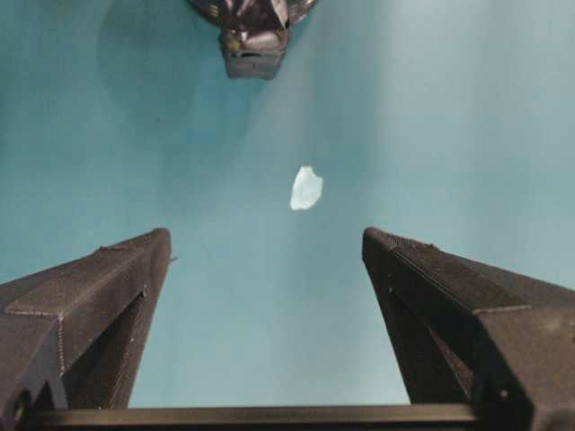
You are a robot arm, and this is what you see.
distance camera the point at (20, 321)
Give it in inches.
Around 3.6 inches.
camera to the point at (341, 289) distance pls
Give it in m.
Estimated at 0.243 metres.
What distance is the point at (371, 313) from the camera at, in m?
Depth: 0.243 metres.
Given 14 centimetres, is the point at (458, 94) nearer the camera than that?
No
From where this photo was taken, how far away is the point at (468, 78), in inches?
About 9.8 inches from the camera.
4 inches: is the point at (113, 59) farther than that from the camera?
Yes
